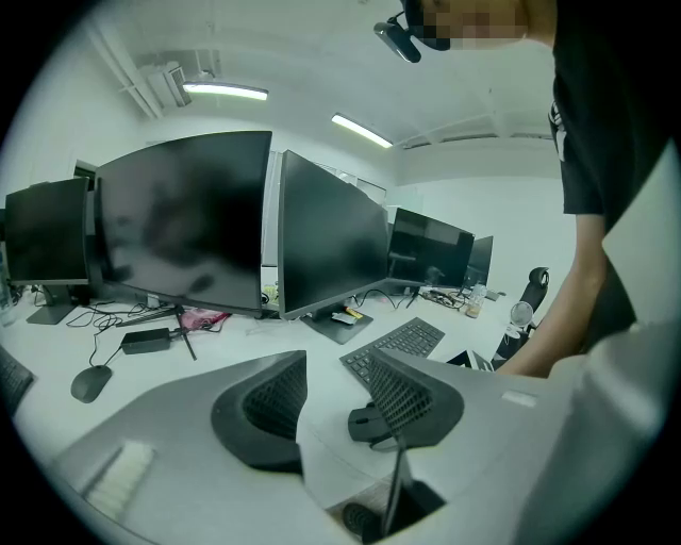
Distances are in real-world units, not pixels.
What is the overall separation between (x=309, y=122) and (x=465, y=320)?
12.331 ft

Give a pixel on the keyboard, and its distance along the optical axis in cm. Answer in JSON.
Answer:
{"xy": [396, 342], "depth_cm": 43.8}

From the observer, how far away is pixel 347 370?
0.337 meters

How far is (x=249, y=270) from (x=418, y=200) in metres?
3.831

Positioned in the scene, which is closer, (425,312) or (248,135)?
(248,135)

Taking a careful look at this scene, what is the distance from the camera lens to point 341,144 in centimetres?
281.5

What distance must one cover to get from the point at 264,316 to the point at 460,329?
2.596 ft

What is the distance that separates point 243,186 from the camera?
24.2cm

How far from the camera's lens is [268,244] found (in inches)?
109.23

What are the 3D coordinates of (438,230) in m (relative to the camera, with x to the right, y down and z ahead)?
(0.524, -0.219, 0.767)

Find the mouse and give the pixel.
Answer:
(367, 423)

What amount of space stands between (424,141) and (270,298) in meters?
4.589

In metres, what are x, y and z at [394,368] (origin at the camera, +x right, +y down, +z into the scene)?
(0.030, 0.055, 0.079)

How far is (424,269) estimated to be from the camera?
812 mm

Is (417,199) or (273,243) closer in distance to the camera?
(273,243)

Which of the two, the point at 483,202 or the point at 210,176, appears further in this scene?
the point at 483,202

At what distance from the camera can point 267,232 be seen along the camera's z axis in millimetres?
2703

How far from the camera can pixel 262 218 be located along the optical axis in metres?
0.270

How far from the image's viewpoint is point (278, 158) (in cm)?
240.4
